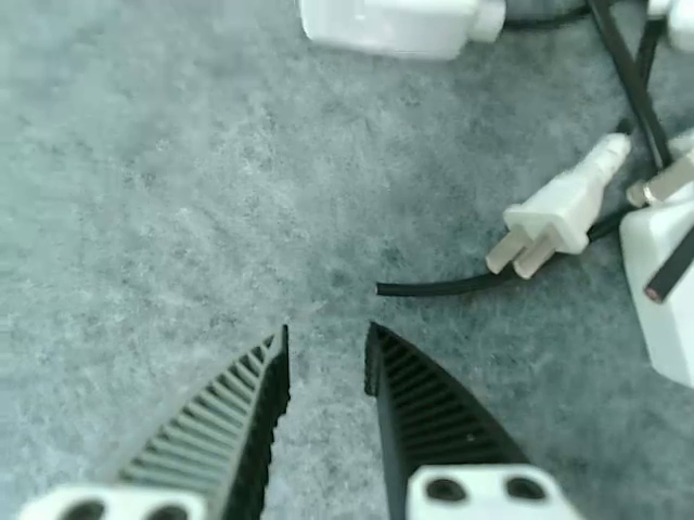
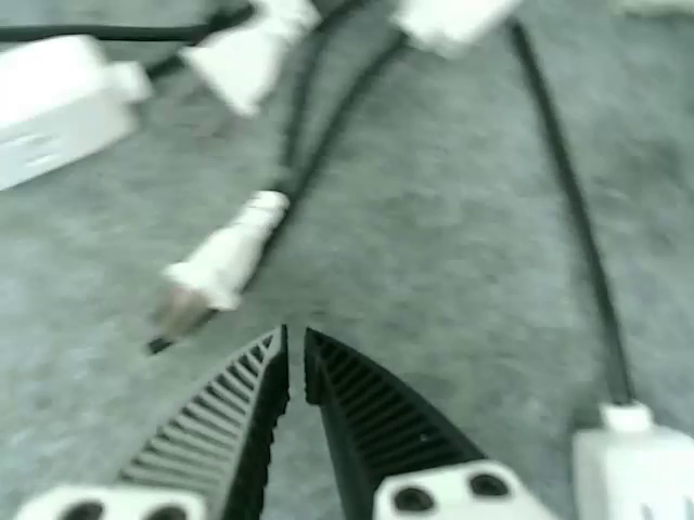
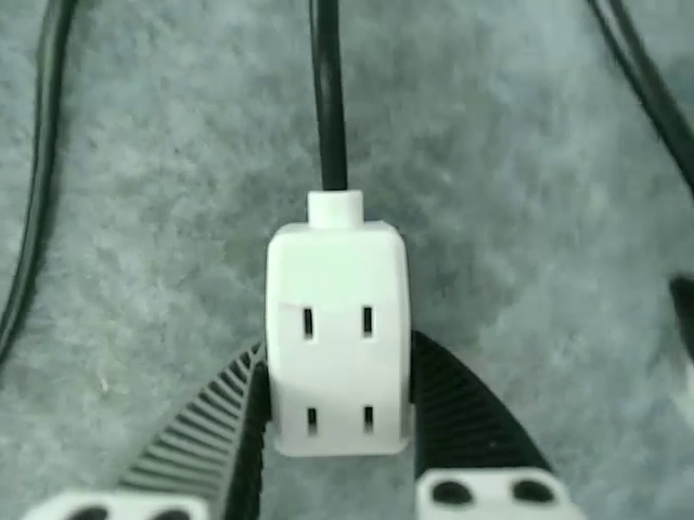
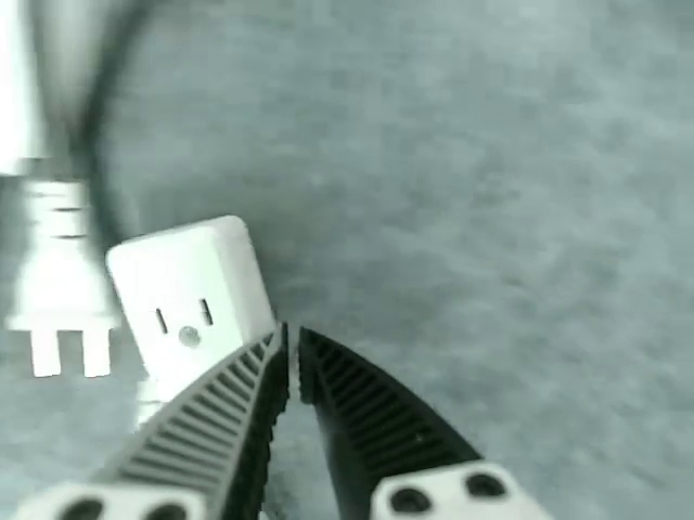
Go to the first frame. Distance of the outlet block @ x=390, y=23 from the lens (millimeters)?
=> 124
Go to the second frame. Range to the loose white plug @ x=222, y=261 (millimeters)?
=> 124
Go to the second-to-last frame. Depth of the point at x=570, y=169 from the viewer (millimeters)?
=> 104
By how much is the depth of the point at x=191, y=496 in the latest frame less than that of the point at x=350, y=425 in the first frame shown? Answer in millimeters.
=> 63
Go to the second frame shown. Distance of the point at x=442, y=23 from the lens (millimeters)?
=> 140
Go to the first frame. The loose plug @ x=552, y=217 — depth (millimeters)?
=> 118
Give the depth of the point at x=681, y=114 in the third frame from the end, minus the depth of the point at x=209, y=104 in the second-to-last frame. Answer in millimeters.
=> 56
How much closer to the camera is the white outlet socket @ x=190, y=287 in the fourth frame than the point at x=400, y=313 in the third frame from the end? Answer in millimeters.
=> 21
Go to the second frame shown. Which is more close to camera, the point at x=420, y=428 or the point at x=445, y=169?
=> point at x=420, y=428
